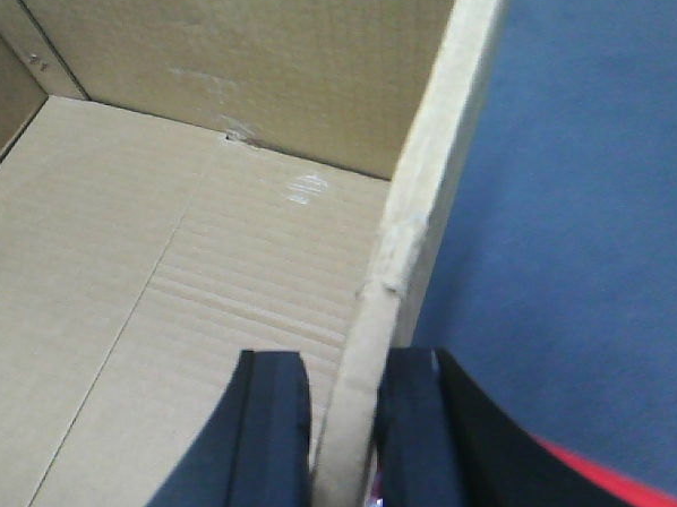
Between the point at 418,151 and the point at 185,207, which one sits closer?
the point at 418,151

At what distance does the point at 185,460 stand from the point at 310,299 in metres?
0.24

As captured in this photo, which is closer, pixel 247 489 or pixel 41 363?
pixel 247 489

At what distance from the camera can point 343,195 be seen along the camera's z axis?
34.7cm

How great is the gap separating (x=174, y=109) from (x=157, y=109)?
0.052 feet

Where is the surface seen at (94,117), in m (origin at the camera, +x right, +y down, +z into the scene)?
(-0.170, -0.096, 0.391)

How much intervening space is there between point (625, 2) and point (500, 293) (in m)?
0.42

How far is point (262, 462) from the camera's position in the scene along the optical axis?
77mm

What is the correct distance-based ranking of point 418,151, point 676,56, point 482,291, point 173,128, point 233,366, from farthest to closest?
point 676,56 → point 482,291 → point 173,128 → point 233,366 → point 418,151

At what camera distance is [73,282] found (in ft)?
1.10

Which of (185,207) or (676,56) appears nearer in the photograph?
(185,207)

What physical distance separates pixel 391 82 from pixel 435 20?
0.153 ft

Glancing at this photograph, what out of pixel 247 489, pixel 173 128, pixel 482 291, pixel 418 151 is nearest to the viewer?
pixel 247 489

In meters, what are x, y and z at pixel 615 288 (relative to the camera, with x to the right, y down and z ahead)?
(0.238, 0.030, 0.488)

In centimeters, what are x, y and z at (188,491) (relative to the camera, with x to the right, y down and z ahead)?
(-1.9, 3.0, 7.1)

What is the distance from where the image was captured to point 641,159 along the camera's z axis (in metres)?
0.55

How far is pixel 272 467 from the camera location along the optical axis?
0.08 metres

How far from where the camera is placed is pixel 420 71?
10.05 inches

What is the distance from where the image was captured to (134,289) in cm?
32.8

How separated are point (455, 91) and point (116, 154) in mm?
317

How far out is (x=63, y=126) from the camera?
0.39m

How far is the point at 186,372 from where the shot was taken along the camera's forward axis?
301 millimetres

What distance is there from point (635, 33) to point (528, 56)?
0.415 ft
